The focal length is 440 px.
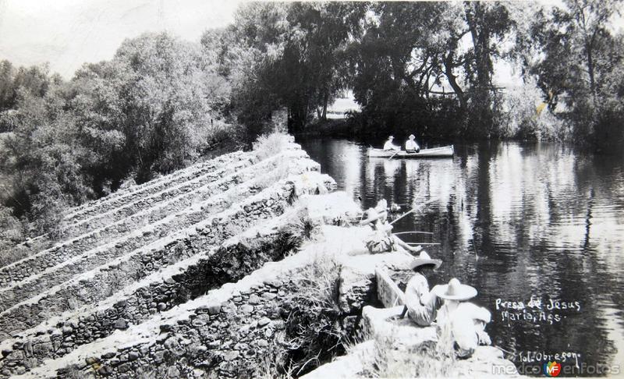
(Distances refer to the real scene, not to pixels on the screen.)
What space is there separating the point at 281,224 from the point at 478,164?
3.09 metres

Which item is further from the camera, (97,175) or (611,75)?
(97,175)

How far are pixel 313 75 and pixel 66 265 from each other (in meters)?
5.53

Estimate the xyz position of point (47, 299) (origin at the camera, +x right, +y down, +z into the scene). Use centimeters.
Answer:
(-385, 161, 637)

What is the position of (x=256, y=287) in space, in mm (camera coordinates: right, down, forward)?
(-614, 1078, 4805)

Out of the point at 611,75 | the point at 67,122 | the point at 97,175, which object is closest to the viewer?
the point at 611,75

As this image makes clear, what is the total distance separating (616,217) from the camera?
5383 millimetres

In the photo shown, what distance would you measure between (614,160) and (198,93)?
1033 cm

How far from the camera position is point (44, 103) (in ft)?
23.2

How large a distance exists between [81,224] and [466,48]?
8.20m

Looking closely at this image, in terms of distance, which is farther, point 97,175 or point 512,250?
point 97,175

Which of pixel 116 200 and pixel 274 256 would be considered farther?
pixel 116 200

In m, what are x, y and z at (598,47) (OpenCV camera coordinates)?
(3.73, -1.85, 5.68)

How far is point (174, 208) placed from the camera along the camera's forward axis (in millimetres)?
9828

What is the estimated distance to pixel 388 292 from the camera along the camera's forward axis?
177 inches

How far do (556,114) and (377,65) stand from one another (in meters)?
2.67

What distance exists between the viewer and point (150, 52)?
9.79 meters

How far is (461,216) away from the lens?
646cm

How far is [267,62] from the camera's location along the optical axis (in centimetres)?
976

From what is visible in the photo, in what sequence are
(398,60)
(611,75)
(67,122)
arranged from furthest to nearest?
(67,122)
(398,60)
(611,75)

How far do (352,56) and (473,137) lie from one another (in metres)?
2.34

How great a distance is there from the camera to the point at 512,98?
20.6 feet

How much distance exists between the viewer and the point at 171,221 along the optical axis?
8086mm
